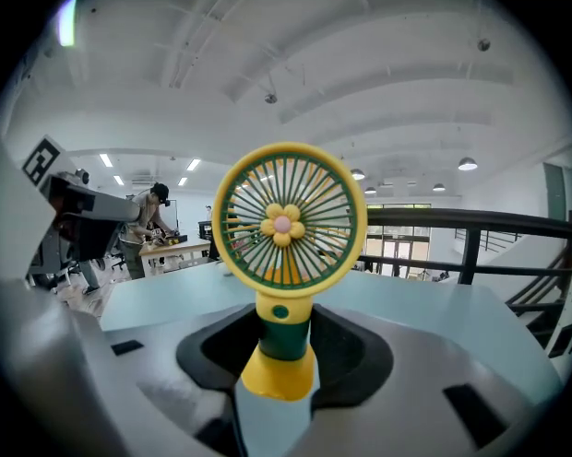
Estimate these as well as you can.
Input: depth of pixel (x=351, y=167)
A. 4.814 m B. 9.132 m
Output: A. 4.814 m
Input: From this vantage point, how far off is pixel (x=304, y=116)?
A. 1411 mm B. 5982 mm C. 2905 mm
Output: C. 2905 mm
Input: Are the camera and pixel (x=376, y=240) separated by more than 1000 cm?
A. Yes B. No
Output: B. No
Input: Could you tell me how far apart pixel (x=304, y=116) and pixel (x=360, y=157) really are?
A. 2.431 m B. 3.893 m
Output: A. 2.431 m
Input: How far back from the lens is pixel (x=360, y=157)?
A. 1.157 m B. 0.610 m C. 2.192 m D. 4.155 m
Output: D. 4.155 m
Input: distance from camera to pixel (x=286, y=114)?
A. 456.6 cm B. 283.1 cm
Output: B. 283.1 cm
